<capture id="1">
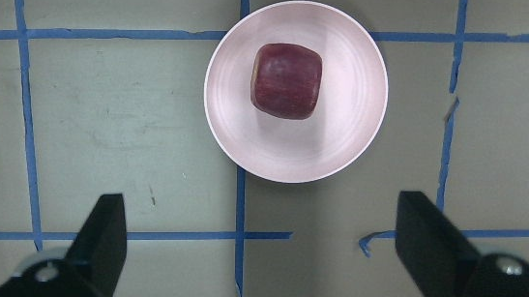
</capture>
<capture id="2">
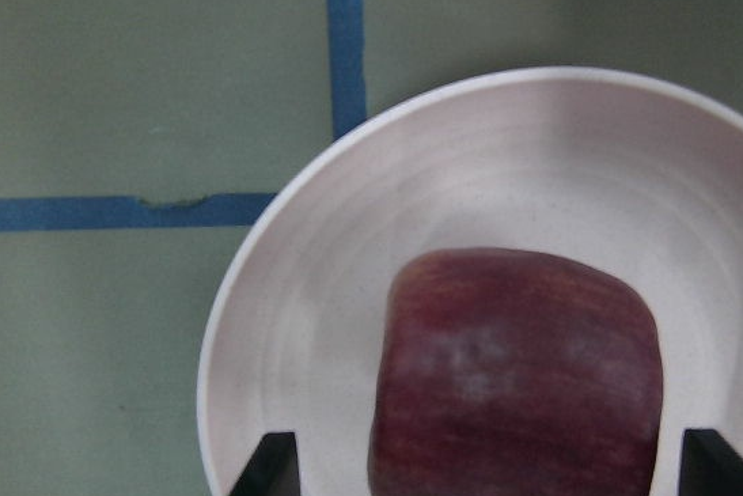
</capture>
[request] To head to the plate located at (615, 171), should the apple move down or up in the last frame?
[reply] up
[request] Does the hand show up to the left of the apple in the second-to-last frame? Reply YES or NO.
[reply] YES
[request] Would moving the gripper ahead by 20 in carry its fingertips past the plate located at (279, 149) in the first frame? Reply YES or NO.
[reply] YES
